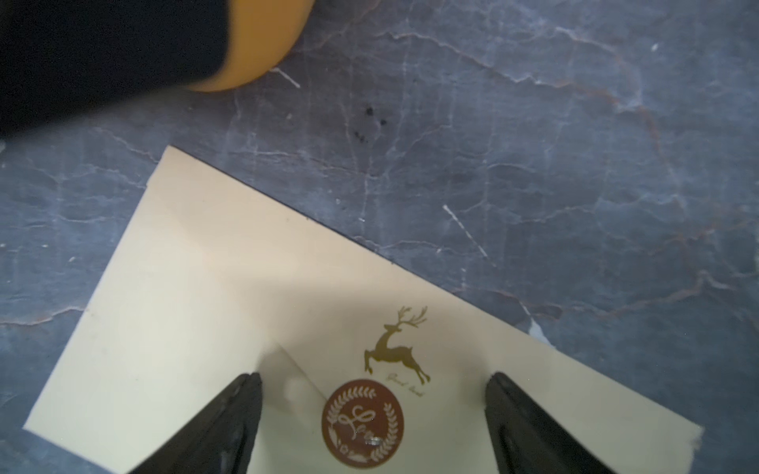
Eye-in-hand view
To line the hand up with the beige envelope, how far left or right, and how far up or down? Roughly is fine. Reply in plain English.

I'd say 2 in to the left and 1 in up.

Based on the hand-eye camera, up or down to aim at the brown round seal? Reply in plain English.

Should be down.

